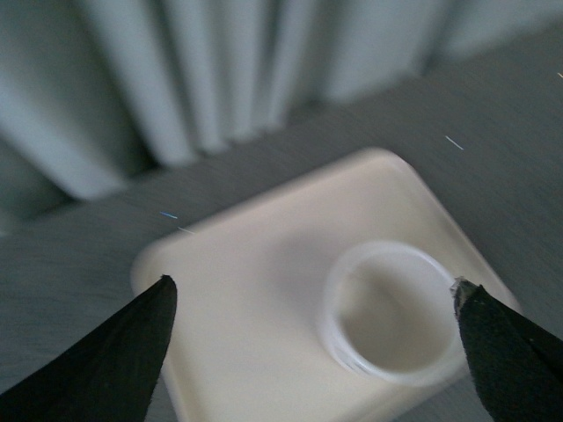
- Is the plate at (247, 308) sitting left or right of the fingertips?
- left
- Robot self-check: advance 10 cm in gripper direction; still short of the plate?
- yes
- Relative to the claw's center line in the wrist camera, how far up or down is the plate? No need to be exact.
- down by 18 cm
